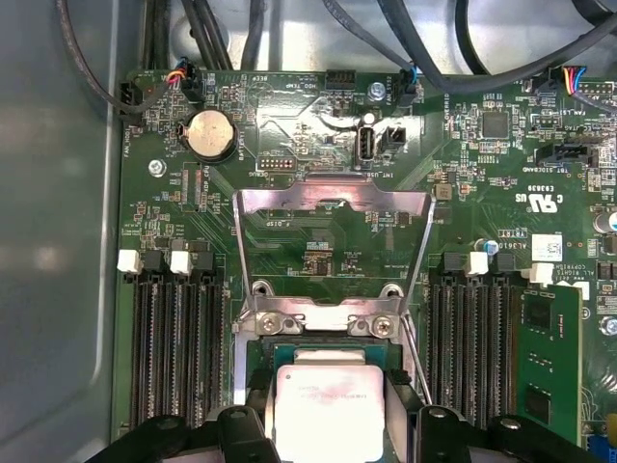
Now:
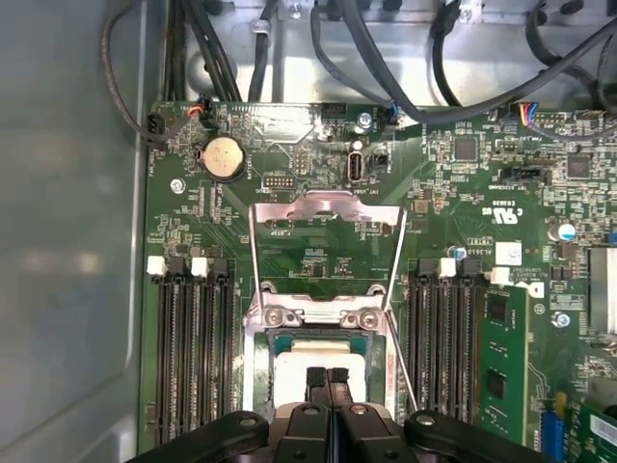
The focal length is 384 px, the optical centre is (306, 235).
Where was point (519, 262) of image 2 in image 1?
[559, 258]
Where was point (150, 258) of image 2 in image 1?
[122, 251]
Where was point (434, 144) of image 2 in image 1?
[458, 119]
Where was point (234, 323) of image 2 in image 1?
[223, 330]
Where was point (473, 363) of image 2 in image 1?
[507, 377]
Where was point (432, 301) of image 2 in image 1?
[457, 304]
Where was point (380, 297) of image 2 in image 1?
[396, 299]
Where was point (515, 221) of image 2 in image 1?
[554, 209]
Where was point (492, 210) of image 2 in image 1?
[527, 197]
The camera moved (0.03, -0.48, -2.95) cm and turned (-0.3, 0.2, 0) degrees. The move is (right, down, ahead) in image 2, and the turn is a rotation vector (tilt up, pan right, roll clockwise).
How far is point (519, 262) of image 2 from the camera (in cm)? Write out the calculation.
Match in image 1: (559, 258)
Lens distortion: small
Corrected for the turn = (559, 258) rotated by (0.3, -0.2, 0) degrees = (557, 256)
Parallax in x = 557 - 519 = 38 px
Pixels from centre = 557 - 306 = 251 px
Depth = (focal length * move right - pixels from centre * move ahead) / parallax = (384 * 0.03 - 251 * (-2.95)) / 38 = (11.52 - (-740.45)) / 38 = 751.97 / 38 = 19.8 cm
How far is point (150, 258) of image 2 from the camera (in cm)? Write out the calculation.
Match in image 1: (122, 251)
Lens distortion: small
Corrected for the turn = (122, 251) rotated by (0.3, -0.2, 0) degrees = (120, 249)
Parallax in x = 120 - 150 = -30 px
Pixels from centre = 120 - 306 = -186 px
Depth = (focal length * move right - pixels from centre * move ahead) / parallax = (384 * 0.03 - (-186) * (-2.95)) / (-30) = (11.52 - 548.7) / (-30) = -537.18 / (-30) = 17.9 cm
